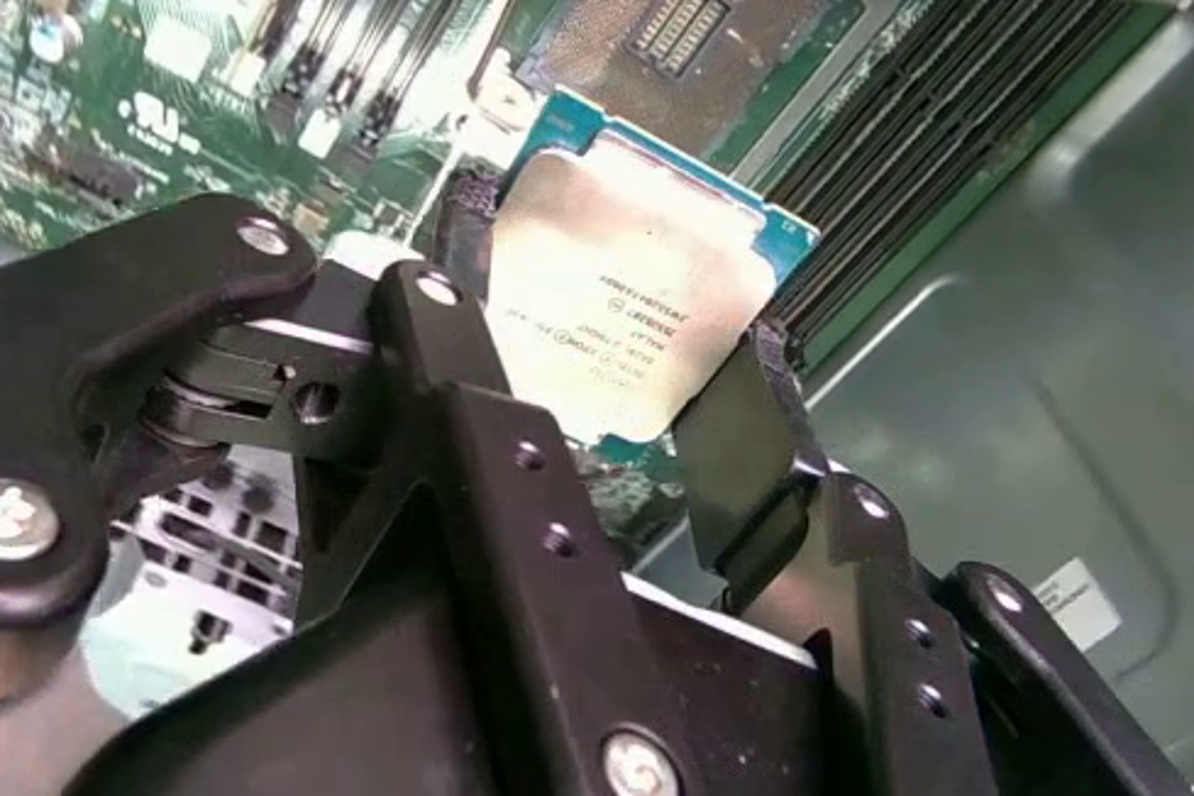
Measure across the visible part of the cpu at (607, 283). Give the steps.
True size ≈ 4.2 cm
Edge pixels: (497, 220), (726, 351)
Size in the image = √((726 − 497)² + (351 − 220)²) = 264 px
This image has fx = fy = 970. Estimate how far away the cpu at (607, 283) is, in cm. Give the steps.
Distance from the camera = focal length × true size / size in the image = 970 × 4.2 / 264 = 15.4 cm
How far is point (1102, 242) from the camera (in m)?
0.21
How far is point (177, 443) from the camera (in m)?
0.10
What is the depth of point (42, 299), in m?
0.08
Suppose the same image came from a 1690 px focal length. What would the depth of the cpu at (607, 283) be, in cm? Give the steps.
Distance from the camera = focal length × true size / size in the image = 1690 × 4.2 / 264 = 26.9 cm
